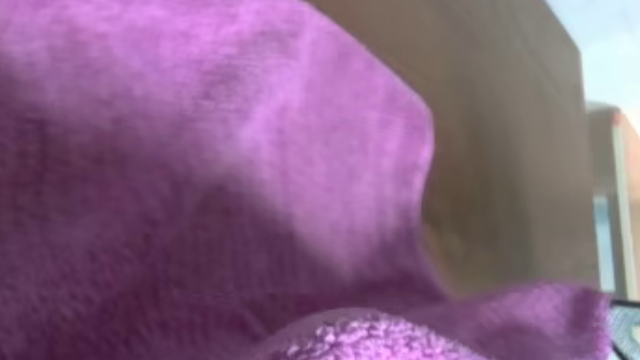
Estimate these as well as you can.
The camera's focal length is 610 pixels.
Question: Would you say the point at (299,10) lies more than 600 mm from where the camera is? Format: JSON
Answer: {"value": false}

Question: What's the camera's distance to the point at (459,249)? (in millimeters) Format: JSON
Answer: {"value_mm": 466}

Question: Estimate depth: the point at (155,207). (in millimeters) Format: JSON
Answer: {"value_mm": 217}

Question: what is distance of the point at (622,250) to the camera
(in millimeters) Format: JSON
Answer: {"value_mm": 1203}

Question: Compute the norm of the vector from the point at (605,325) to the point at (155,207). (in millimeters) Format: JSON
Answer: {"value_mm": 216}

